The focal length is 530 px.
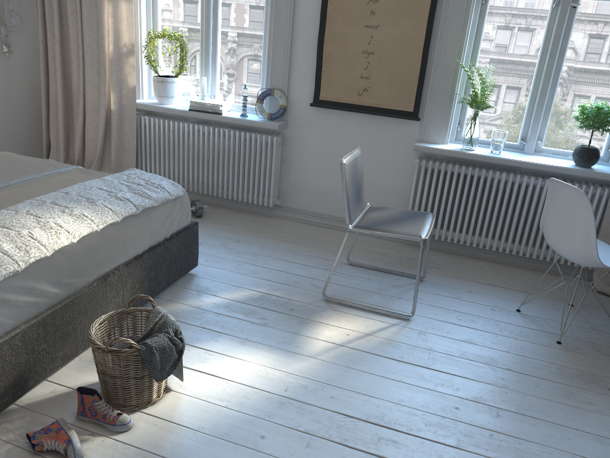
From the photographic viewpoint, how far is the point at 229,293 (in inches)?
116

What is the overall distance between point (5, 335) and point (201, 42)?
2881mm

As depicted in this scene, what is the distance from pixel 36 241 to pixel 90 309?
0.41 metres

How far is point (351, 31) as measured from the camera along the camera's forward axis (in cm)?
354

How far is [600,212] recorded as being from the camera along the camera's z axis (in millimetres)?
3311

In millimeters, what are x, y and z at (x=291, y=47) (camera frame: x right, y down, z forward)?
(-95, -1354, 3743)

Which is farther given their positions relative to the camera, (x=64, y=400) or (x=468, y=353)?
(x=468, y=353)

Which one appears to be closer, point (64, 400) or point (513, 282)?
point (64, 400)

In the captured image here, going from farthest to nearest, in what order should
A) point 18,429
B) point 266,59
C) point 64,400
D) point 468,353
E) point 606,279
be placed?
point 266,59, point 606,279, point 468,353, point 64,400, point 18,429

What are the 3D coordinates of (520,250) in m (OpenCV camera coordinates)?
(1.45, 0.08, 3.55)

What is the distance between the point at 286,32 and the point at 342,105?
637mm

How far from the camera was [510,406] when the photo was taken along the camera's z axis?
7.35 feet

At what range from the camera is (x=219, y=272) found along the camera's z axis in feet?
10.4

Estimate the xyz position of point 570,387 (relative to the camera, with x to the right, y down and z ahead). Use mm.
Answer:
(1209, 678, 2402)

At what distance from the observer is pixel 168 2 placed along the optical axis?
4.06m

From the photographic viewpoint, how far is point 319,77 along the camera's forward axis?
12.2 feet

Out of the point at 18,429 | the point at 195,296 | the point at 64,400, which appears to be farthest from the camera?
the point at 195,296

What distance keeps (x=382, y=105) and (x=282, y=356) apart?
199 cm

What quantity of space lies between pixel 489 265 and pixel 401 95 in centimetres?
131

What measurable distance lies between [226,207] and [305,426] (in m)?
2.54

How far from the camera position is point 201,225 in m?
3.86

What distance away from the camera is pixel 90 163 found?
428cm

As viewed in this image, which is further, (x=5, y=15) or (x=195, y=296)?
(x=5, y=15)
